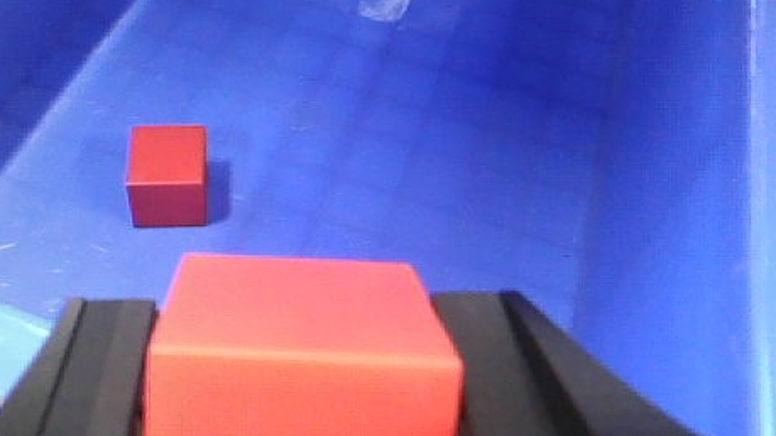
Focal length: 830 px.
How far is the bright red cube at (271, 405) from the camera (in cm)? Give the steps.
Physical size ≈ 3.4 cm
Edge pixels: (144, 405), (460, 405)
Apparent size = 460 − 144 = 316 px
Depth = focal length × physical size / apparent size = 830 × 3.4 / 316 = 8.9 cm
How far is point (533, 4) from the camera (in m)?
0.519
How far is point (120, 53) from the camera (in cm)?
47.8
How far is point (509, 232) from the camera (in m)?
0.405
